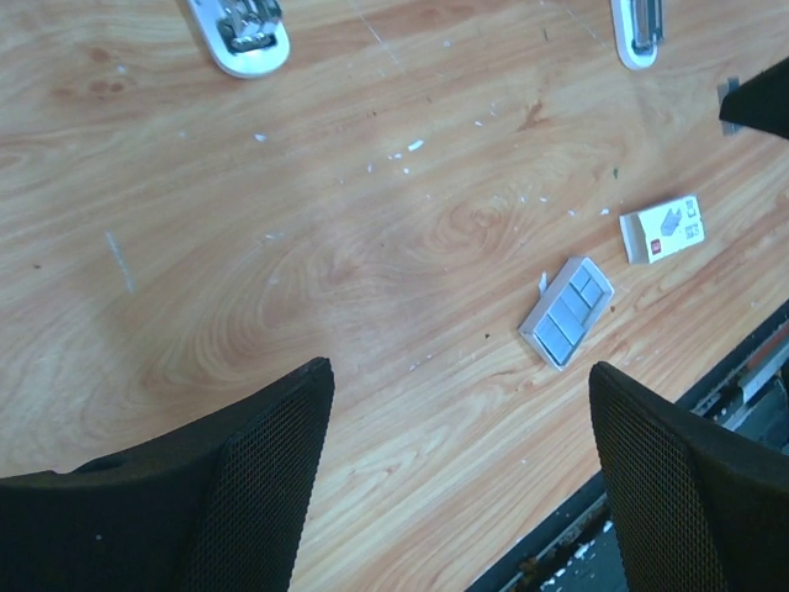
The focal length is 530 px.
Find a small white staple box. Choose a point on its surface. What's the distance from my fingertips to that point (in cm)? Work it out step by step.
Where the fingertips would meet: pixel (458, 368), depth ≈ 14.9 cm
Small white staple box: pixel (663, 228), depth ≈ 31.7 cm
Forward = object depth - fingertip depth = 31.7 - 14.9 = 16.8 cm
Right of the fingertips ≈ 12.2 cm
Down from the fingertips ≈ -6.2 cm
Total distance = √(forward² + right² + down²) = √(16.8² + 12.2² + (-6.2)²) = 21.7 cm
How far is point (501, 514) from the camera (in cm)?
28.2
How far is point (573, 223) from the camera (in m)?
0.302
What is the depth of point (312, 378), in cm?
12.8
